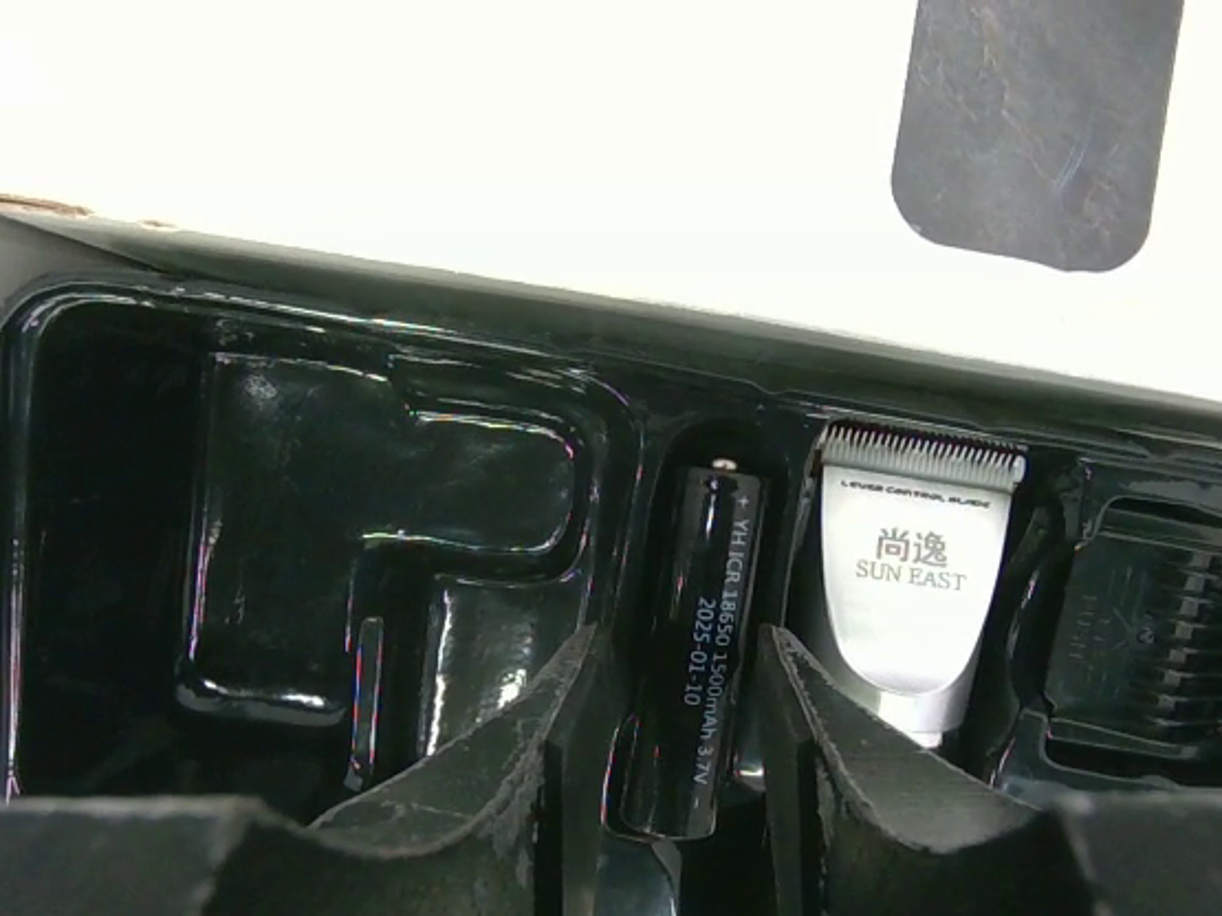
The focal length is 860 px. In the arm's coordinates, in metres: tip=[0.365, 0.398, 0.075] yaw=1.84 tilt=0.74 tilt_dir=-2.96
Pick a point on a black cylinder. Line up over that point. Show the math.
Black cylinder: at (696, 663)
Spot straight below the gripper: (683, 644)
Offset right in the image ~ 0.003 m
Offset up in the image ~ -0.004 m
Image right, in the arm's axes = (cos(yaw), sin(yaw)) = (cos(1.84), sin(1.84)) = (-0.266, 0.964)
Image up, in the arm's axes = (-sin(yaw), cos(yaw)) = (-0.964, -0.266)
Move = offset right * image right + offset up * image up = 0.003 * (-0.266, 0.964) + (-0.004) * (-0.964, -0.266) = (0.003, 0.004) m
New position = tip + move = (0.365, 0.398) + (0.003, 0.004) = (0.368, 0.402) m
Distance to move = sqrt(0.003**2 + 0.004**2) = 0.005 m
Lined up to begin with (within 0.02 m)? 0.005 < 0.02, so yes
